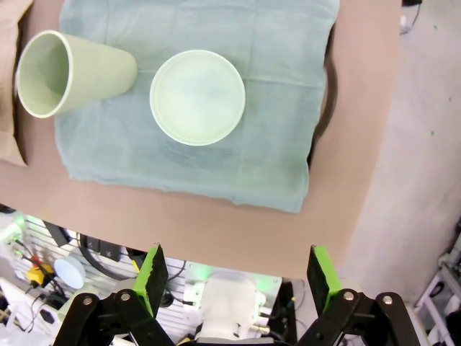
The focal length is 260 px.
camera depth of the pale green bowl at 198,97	12.8 in.
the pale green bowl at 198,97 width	4.6 in.
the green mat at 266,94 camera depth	13.0 in.
